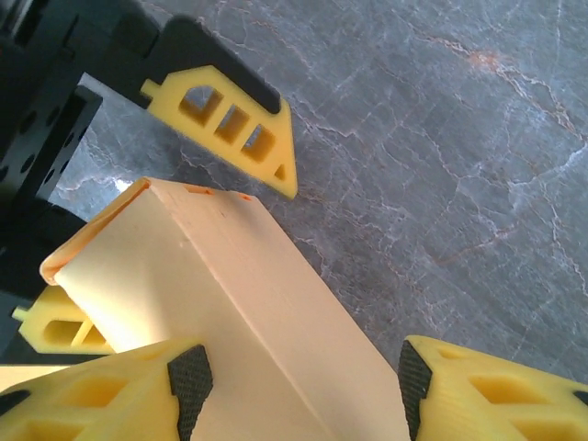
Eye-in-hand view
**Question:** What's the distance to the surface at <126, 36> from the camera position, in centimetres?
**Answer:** 8.3

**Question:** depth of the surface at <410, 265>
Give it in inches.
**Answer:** 7.0

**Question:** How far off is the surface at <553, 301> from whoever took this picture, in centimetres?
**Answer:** 16.8

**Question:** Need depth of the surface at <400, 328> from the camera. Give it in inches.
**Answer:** 7.0

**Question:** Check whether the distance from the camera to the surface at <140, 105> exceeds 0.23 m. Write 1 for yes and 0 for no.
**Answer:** 0

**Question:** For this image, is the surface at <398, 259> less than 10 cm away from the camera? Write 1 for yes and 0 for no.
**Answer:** 0

